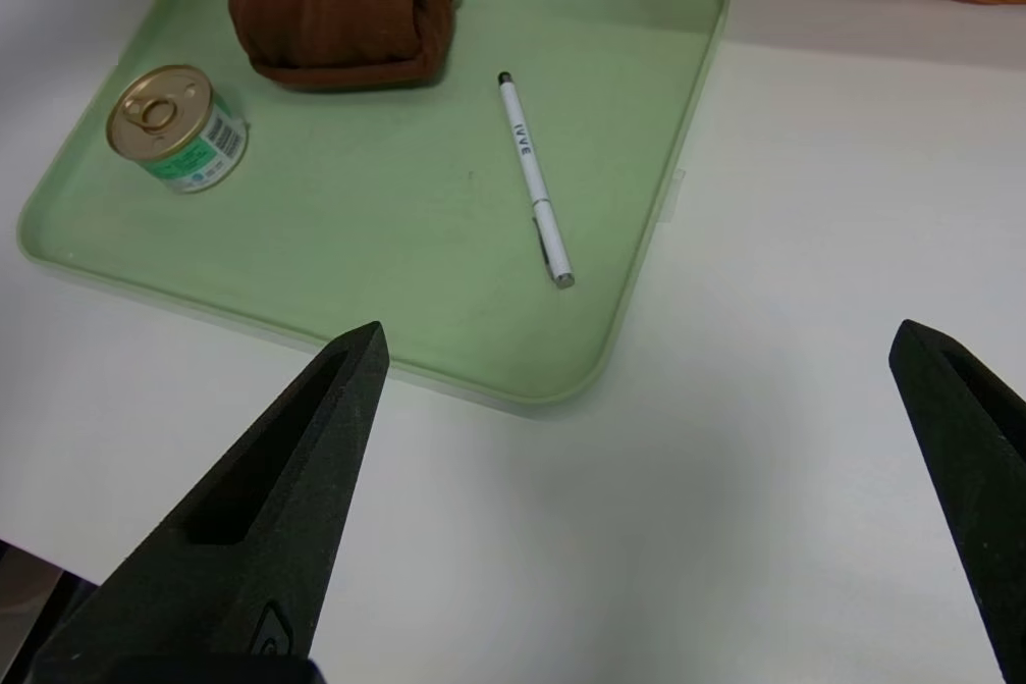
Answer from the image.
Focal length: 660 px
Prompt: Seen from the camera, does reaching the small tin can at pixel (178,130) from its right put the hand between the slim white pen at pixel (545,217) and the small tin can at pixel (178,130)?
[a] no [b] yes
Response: [b] yes

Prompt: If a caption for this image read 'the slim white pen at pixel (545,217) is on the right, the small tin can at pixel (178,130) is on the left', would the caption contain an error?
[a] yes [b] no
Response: [b] no

